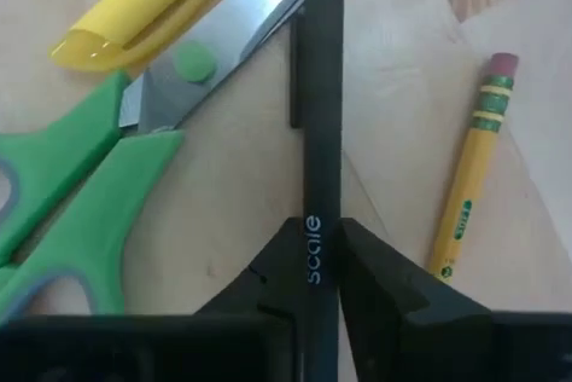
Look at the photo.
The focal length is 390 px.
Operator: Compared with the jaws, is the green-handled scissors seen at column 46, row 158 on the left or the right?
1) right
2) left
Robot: 2
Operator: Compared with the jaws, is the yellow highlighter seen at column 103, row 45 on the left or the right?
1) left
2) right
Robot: 1
